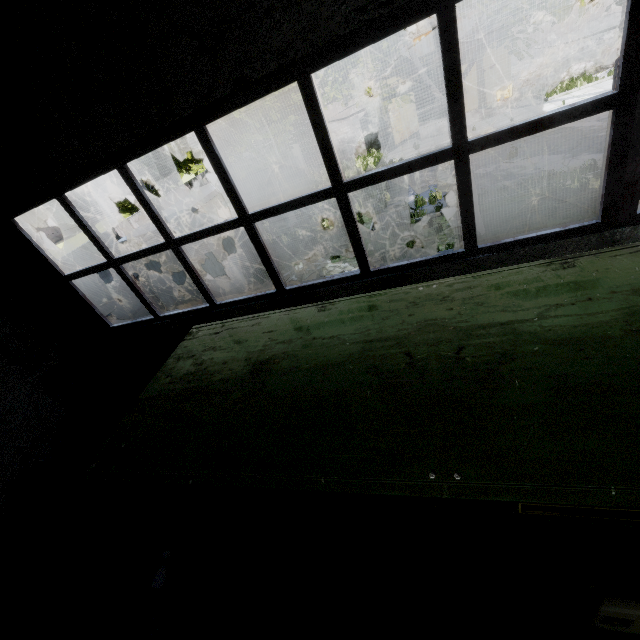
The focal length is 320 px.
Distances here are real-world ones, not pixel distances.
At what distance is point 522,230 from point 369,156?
17.3 meters

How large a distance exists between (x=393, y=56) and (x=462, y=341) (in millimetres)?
7576

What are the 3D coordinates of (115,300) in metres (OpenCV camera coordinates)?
(-7.36, -0.70, 11.52)

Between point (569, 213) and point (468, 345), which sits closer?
point (468, 345)

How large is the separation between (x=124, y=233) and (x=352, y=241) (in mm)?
11504

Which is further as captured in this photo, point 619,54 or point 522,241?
point 522,241

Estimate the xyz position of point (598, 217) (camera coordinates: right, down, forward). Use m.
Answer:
(2.97, -1.09, 3.41)

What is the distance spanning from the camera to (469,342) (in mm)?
2359

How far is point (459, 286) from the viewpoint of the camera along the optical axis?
2.91 metres

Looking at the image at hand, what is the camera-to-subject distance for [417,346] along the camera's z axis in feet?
8.25

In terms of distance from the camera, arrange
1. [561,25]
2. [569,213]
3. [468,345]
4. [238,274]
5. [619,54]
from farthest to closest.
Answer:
[561,25] → [238,274] → [569,213] → [619,54] → [468,345]

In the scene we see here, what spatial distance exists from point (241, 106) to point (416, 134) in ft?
76.2

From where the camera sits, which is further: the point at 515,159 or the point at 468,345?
the point at 515,159

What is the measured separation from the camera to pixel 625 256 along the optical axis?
247cm

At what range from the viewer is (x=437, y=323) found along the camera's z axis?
8.65ft

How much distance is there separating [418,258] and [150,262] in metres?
9.19

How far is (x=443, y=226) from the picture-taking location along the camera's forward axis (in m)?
10.7

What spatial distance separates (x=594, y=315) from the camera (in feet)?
7.07

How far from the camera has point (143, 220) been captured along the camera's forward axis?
42.9 ft

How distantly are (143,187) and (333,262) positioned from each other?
25.6ft

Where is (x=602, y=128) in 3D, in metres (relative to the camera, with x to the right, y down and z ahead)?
(10.86, -7.36, 12.30)

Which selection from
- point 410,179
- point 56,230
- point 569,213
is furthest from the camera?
point 56,230

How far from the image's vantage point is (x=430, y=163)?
336cm
